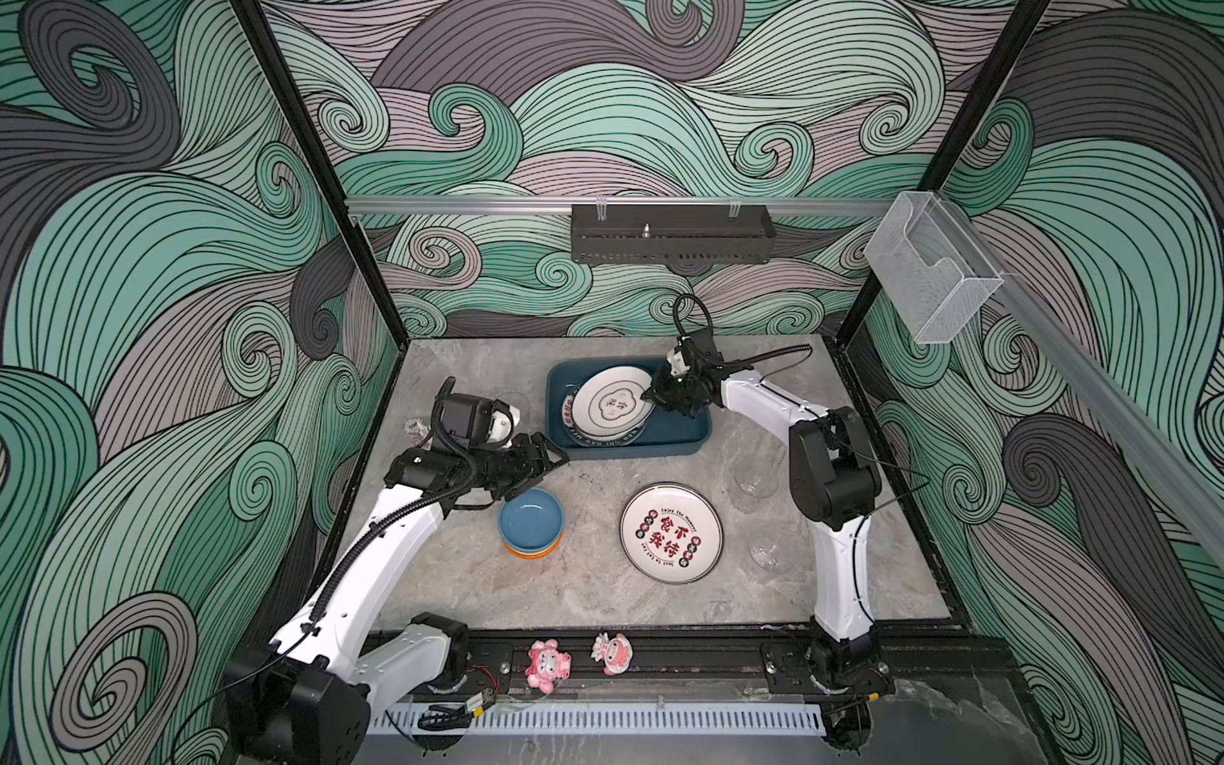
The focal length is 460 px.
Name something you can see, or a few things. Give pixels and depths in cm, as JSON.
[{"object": "pink plush pig figure", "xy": [547, 665], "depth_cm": 72.0}, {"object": "orange shallow bowl", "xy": [529, 556], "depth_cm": 82.6}, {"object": "clear plastic cup", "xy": [768, 553], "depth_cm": 87.3}, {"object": "pink white small figure", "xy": [616, 653], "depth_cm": 73.4}, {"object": "white slotted cable duct", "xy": [630, 718], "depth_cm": 71.0}]
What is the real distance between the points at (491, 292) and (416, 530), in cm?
80.1
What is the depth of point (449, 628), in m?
0.648
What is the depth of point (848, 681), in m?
0.683
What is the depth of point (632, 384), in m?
1.053
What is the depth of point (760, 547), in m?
0.874
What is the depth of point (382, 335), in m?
1.191
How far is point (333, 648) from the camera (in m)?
0.394
